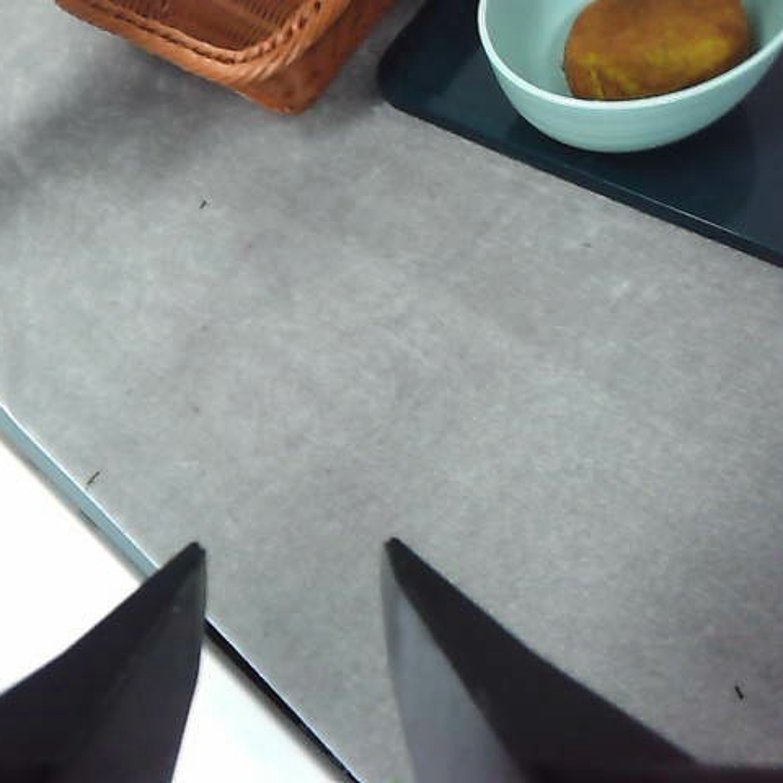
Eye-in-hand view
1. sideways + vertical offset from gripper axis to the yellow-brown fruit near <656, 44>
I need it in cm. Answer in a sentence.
To center the yellow-brown fruit near <656, 44> on the tool axis, the gripper moves 14.3 cm right and 9.3 cm up.
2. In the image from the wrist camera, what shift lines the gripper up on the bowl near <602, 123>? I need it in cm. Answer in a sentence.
For the TCP to aim directly at the bowl near <602, 123>, the required in-plane correction is 11.8 cm right and 6.5 cm up.
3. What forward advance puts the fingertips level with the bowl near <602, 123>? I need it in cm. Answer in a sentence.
Only counting the approach direction, the bowl near <602, 123> is forward of the fingertip plane by 19.5 cm.
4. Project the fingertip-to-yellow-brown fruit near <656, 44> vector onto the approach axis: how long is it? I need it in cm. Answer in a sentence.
The fingertips would draw even with the yellow-brown fruit near <656, 44> after a forward move of 21.4 cm.
